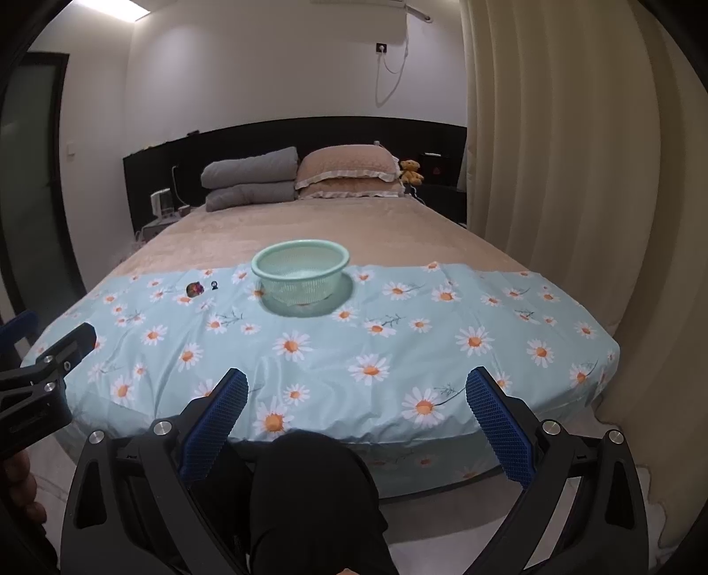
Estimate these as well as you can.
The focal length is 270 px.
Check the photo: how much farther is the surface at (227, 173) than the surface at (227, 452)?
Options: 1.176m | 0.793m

1.176m

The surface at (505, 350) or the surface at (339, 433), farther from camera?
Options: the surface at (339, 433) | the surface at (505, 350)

the surface at (505, 350)

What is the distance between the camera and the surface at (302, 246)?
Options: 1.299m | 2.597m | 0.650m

0.650m

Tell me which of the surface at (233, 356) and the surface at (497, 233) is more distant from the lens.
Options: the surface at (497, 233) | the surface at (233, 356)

the surface at (497, 233)

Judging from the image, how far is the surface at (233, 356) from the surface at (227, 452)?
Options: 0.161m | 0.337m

0.161m

